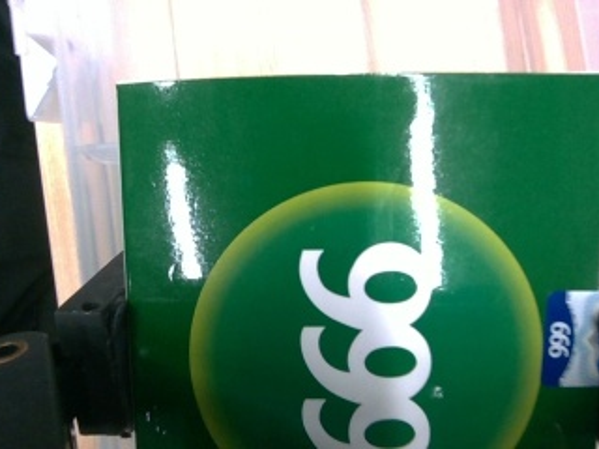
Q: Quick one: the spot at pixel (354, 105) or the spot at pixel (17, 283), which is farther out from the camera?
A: The spot at pixel (17, 283).
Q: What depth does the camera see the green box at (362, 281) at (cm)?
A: 6.5 cm.
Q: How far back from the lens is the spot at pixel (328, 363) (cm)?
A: 6.7 cm.
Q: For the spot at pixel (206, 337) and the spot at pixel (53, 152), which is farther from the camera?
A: The spot at pixel (53, 152).
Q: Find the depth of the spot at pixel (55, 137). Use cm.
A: 18.6 cm.
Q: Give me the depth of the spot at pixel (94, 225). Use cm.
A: 18.4 cm.
